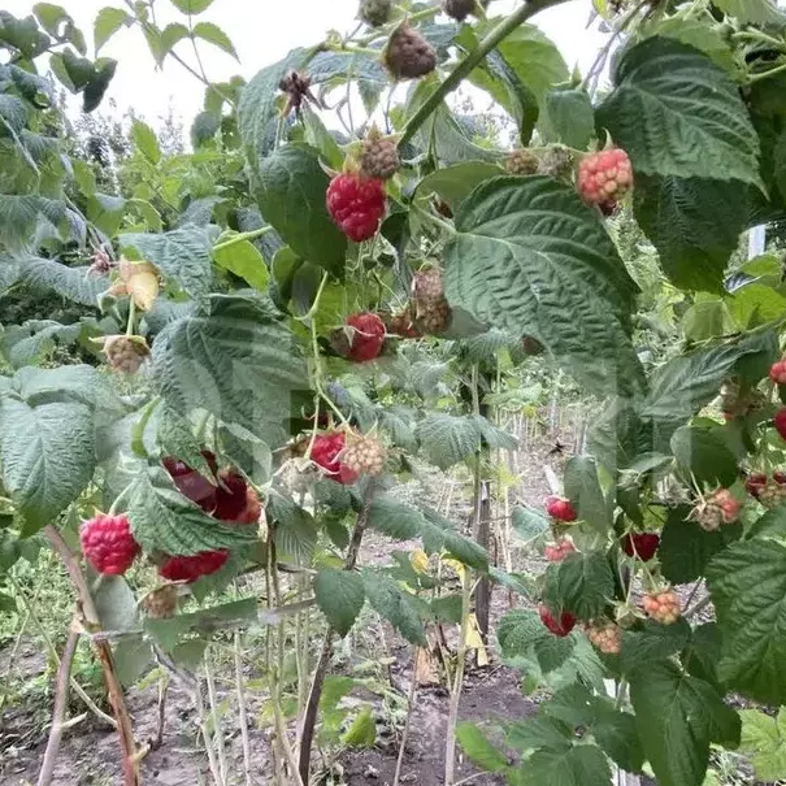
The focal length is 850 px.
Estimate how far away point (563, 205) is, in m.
0.30
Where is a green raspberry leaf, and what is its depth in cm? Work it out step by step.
Position in the image: (546, 273)
Edge pixels: (468, 199), (641, 372)
Span in pixels = sqrt((641 - 468)**2 + (372 - 199)**2) = 245 px
Physical span ~ 8.5 cm
Depth = focal length * physical span / span in pixels = 850 * 8.5 / 245 = 29.5 cm
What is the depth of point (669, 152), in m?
0.30
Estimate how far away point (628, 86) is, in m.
0.32
